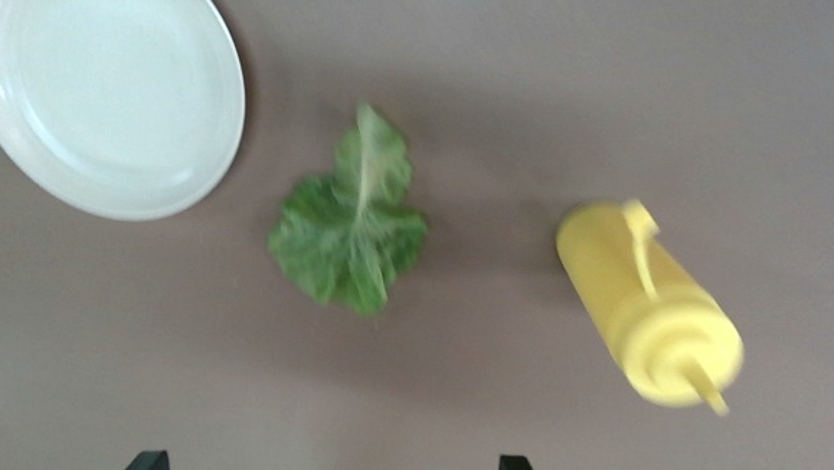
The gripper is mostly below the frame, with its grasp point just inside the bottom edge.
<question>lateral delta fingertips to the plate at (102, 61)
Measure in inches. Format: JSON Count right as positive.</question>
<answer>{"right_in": -7.3}</answer>
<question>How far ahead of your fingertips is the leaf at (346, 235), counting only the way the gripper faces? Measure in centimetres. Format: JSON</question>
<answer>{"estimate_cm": 28.1}</answer>
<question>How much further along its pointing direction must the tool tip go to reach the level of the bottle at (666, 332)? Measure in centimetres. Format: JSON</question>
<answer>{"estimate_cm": 13.1}</answer>
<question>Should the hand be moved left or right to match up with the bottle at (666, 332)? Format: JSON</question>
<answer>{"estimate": "right"}</answer>
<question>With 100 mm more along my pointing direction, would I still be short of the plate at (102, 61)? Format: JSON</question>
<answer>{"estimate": true}</answer>
